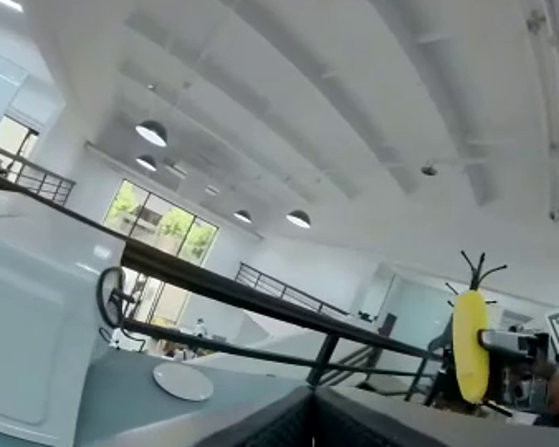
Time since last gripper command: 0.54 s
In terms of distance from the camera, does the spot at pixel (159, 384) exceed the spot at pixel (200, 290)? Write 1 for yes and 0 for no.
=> 0
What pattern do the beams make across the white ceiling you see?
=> Long parallel ridges
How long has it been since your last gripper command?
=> 0.54 s
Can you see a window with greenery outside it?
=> Yes
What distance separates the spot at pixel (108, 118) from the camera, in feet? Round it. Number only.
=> 18
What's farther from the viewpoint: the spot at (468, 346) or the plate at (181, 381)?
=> plate
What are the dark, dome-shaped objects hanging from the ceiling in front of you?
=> Pendant lamps
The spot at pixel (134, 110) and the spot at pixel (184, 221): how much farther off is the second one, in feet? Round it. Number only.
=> 5
